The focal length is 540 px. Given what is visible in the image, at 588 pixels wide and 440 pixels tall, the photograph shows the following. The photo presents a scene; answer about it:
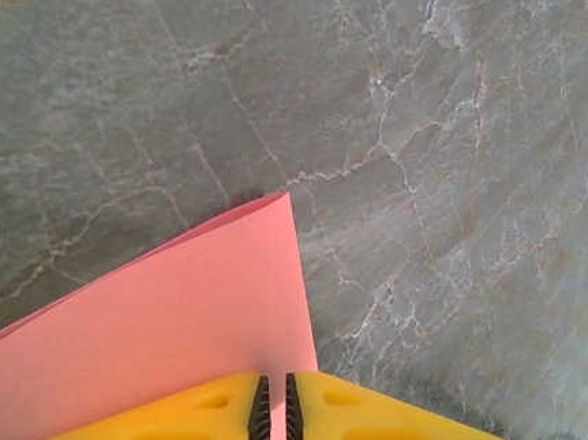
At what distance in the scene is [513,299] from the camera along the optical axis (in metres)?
0.15

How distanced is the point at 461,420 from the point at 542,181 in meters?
0.07

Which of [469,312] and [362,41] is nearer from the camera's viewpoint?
[362,41]

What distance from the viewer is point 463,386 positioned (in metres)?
0.15

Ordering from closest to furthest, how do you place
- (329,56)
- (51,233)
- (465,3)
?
1. (51,233)
2. (329,56)
3. (465,3)

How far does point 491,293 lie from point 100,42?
0.12m

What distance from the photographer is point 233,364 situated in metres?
0.09

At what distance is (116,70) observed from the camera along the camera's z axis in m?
0.06

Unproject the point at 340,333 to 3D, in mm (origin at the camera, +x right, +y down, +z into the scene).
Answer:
(9, 22, 106)

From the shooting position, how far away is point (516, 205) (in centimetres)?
14.2

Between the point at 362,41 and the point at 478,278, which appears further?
the point at 478,278

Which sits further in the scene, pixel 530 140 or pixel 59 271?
pixel 530 140

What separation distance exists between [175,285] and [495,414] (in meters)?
0.13

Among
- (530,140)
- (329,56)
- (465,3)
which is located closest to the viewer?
(329,56)

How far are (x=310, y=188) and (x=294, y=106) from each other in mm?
14

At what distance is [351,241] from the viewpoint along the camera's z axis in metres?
0.10

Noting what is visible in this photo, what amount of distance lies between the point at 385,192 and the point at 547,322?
10.5cm

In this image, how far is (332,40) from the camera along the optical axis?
0.09 meters

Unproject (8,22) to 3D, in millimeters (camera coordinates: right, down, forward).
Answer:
(-30, -21, 54)

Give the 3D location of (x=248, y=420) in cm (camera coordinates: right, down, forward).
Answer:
(-0.6, 2.7, 7.3)

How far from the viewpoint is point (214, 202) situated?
0.08 meters

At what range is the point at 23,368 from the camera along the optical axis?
0.212ft

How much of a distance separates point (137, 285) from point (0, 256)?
1.8 centimetres
